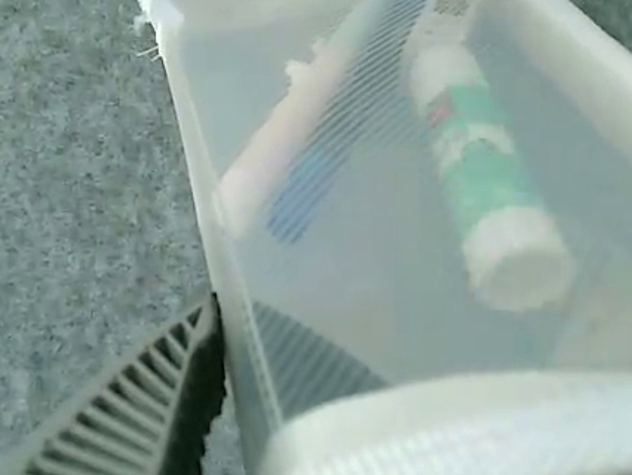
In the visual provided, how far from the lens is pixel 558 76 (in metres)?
0.229

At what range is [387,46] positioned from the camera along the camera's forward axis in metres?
0.233

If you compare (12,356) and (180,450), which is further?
(12,356)

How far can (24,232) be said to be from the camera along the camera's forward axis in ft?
0.774

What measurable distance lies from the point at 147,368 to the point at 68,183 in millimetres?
145

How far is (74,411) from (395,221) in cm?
14.0

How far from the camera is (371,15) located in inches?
9.21

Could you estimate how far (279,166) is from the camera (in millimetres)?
220

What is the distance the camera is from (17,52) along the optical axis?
23.7 cm

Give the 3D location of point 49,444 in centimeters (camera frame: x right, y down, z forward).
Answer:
(-3.6, 2.8, 9.1)

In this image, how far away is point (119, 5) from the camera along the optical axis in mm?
237

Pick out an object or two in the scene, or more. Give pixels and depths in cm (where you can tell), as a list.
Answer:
- pouch (447, 256)
- glue stick (478, 165): 22.3 cm

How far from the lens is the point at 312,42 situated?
9.02 inches

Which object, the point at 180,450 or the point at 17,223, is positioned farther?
the point at 17,223

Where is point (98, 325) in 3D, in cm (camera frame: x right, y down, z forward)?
(-7.7, 3.1, 23.6)

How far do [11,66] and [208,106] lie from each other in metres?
0.076
